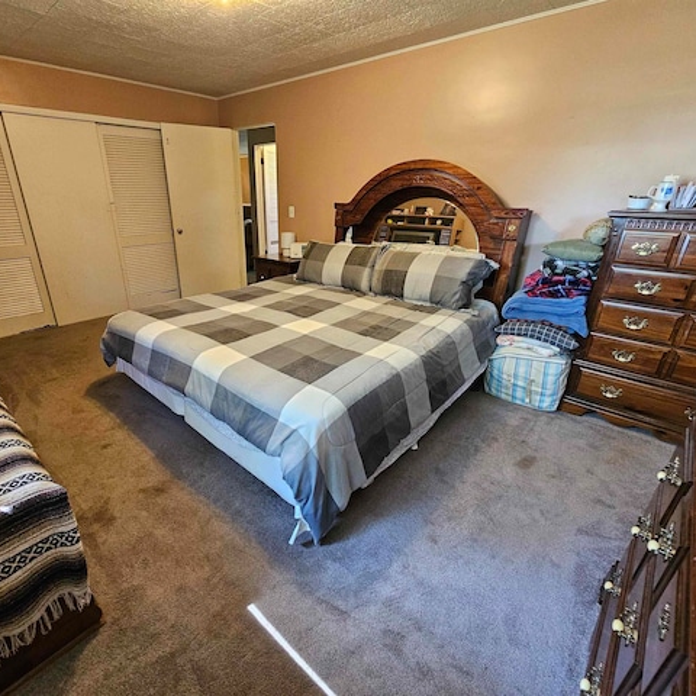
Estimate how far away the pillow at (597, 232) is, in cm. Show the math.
Edges: (583, 233), (610, 232)
Actual size ≈ 15.1 cm
Apparent size = √((610 - 583)² + (233 - 232)²) = 27 px
Focal length ≈ 370 px
Distance from the camera = focal length × actual size / apparent size = 370 × 15.1 / 27 = 206.9 cm
